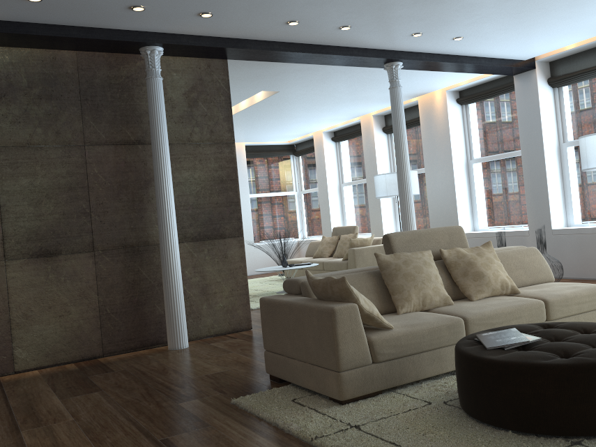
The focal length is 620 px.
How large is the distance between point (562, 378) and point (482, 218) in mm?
7477

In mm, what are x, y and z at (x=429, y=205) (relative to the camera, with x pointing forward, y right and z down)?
(10525, 2246, -311)

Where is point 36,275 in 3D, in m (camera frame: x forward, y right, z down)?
(5.64, -2.35, 0.47)

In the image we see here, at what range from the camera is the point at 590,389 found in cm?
268

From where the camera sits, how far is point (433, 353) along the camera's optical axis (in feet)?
12.7

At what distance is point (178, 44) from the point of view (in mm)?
5922

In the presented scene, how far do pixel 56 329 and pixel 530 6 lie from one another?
546cm

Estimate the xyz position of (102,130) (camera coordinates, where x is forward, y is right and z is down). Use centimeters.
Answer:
(597, -188, -90)

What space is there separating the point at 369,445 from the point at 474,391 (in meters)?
0.59

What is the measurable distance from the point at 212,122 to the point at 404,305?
3.22 m

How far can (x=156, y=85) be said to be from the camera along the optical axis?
19.5 feet

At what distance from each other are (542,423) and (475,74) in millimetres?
7043

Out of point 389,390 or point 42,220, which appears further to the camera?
point 42,220

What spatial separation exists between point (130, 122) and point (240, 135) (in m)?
6.77

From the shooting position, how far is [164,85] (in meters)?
6.28

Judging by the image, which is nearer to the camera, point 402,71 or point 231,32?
point 231,32

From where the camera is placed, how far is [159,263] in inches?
243

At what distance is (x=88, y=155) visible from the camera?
5897 millimetres

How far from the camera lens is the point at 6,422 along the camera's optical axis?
400 centimetres

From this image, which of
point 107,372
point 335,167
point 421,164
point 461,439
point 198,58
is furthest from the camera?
point 335,167

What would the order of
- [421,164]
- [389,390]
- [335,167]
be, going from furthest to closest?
1. [335,167]
2. [421,164]
3. [389,390]

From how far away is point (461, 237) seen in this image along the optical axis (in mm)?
4996

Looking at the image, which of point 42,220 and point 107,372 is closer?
point 107,372
